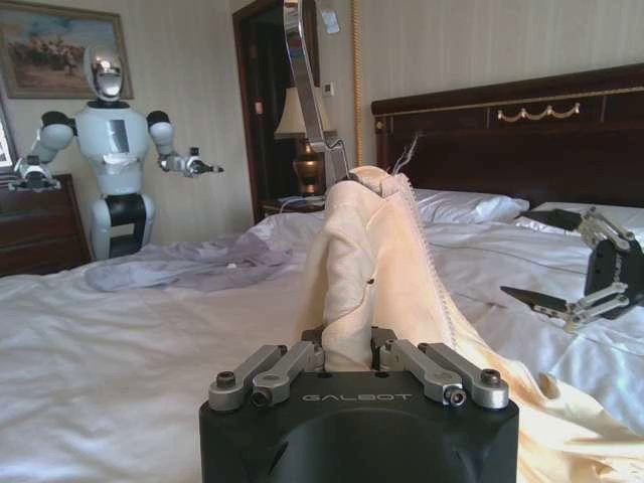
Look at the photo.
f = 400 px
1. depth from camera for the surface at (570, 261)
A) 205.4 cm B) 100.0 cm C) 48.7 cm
B
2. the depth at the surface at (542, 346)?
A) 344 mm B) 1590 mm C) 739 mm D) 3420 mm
C
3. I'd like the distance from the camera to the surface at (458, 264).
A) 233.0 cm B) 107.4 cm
B
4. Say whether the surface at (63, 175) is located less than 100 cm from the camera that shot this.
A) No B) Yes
A
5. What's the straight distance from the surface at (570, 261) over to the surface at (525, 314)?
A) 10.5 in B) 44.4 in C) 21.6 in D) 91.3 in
A
